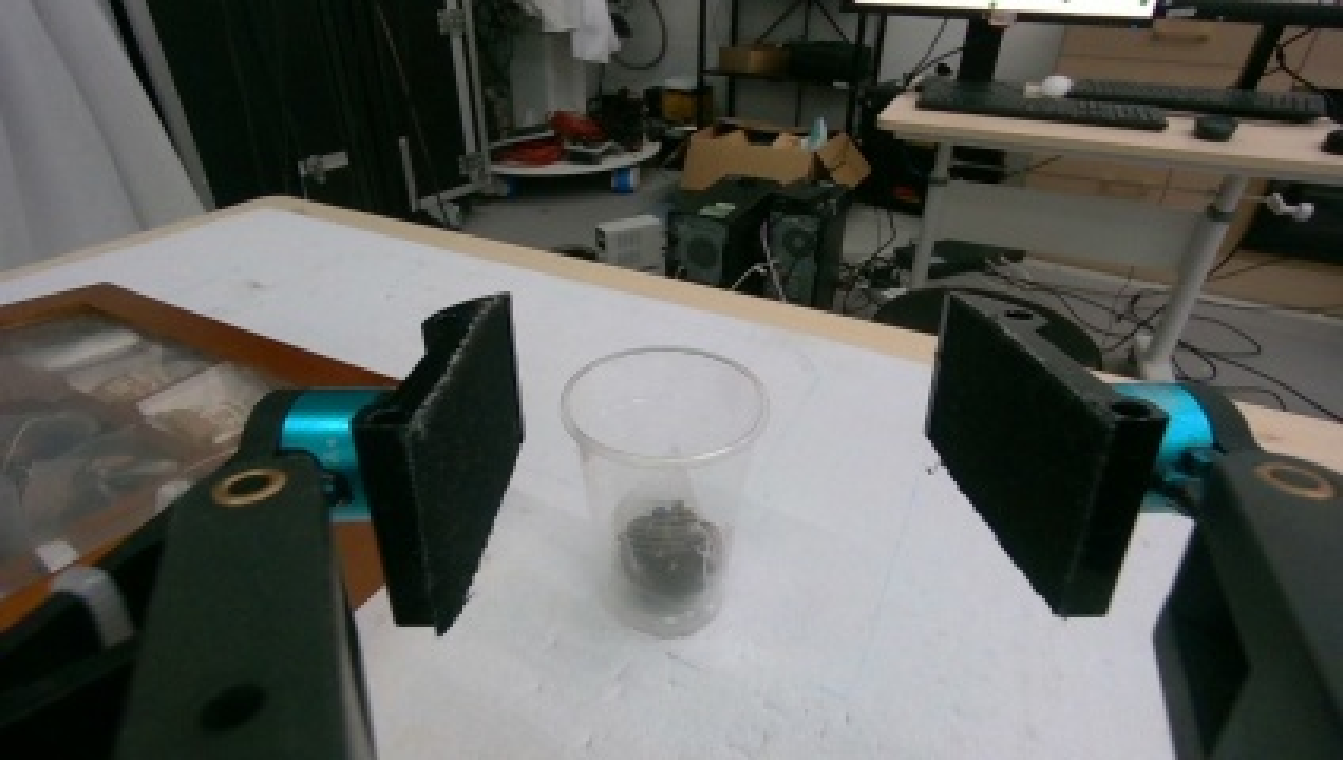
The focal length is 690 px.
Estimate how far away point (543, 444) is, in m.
0.36
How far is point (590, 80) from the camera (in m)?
3.13
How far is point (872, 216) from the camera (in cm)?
274.5
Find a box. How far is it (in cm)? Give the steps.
Position in the image: (749, 150)
Opposite edges: (688, 155), (859, 152)
Span in the image = sqrt((859 - 688)**2 + (155 - 152)**2) = 171 px
Actual span ~ 68.2 cm
Distance = focal length * actual span / span in the image = 690 * 68.2 / 171 = 275.2 cm
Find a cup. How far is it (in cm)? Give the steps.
Position in the image: (663, 406)
Opposite edges: (663, 349), (663, 634)
Span in the image = 634 - 349 = 285 px
Actual span ~ 10.7 cm
Distance = focal length * actual span / span in the image = 690 * 10.7 / 285 = 25.9 cm
